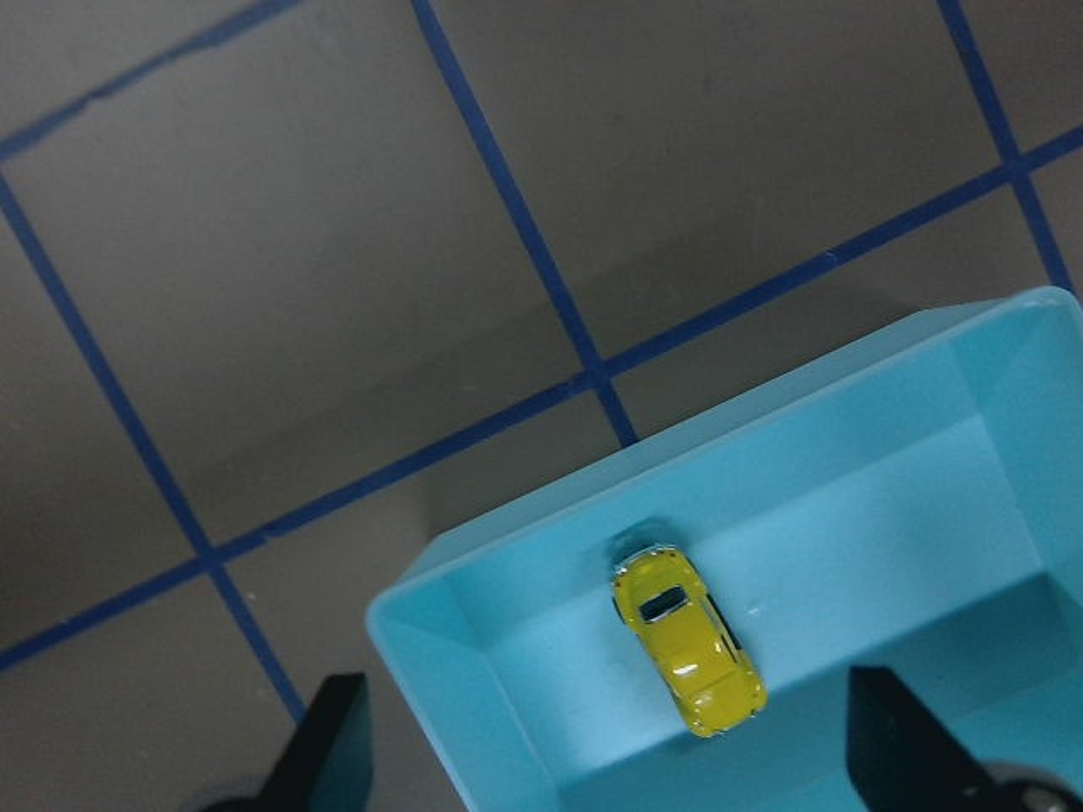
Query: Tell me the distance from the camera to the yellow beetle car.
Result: 40.5 cm.
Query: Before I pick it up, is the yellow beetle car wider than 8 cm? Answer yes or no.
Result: No.
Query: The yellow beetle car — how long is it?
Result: 10.3 cm.
